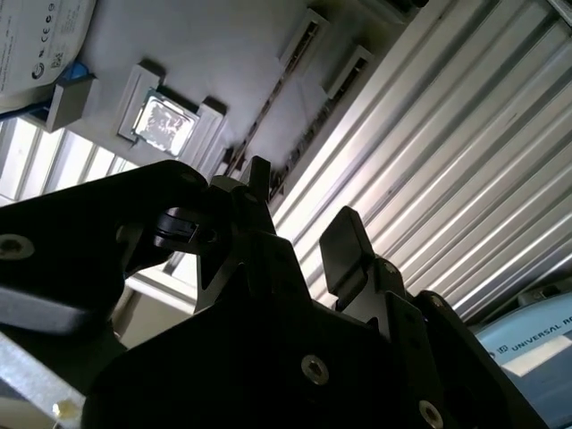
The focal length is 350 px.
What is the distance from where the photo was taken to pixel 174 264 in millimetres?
327

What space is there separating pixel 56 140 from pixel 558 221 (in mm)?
412

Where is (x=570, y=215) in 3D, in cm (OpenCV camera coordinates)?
(24.2, 0.1, 29.6)

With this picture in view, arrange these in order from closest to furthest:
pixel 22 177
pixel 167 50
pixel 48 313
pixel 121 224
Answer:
pixel 48 313
pixel 121 224
pixel 167 50
pixel 22 177

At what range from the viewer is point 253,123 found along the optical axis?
0.253 meters

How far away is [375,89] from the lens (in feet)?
0.806

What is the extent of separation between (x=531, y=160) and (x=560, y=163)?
0.078ft

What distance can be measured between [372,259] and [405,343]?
48 mm

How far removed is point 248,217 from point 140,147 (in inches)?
7.39

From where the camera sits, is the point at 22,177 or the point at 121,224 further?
the point at 22,177

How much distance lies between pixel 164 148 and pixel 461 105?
8.44 inches

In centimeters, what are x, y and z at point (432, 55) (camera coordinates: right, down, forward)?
(9.9, -10.6, 23.5)

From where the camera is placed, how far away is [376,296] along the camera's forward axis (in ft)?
0.341

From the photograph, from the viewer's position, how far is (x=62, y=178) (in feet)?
0.924

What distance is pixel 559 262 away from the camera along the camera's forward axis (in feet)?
1.053

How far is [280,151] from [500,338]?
0.852 feet

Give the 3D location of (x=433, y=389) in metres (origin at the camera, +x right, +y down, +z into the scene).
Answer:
(0.030, 0.035, 0.070)

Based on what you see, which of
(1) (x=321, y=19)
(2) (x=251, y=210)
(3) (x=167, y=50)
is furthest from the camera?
(3) (x=167, y=50)

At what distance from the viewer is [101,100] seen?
0.244 metres

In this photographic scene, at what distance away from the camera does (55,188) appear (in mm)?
286

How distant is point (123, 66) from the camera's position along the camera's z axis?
0.766ft

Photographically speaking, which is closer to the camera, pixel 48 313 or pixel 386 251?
pixel 48 313

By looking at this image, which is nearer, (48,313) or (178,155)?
(48,313)
